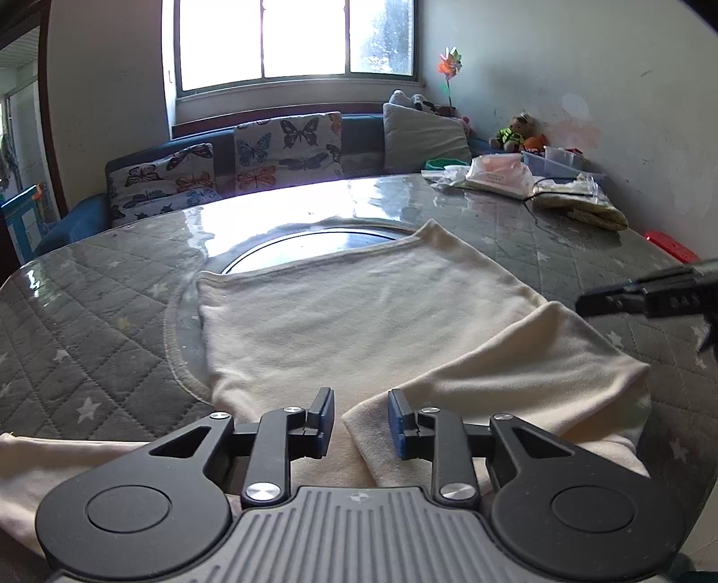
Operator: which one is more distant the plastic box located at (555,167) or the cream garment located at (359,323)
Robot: plastic box
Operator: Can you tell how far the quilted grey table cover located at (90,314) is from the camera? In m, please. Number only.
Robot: 0.275
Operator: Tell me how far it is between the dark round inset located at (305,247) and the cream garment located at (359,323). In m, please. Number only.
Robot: 0.155
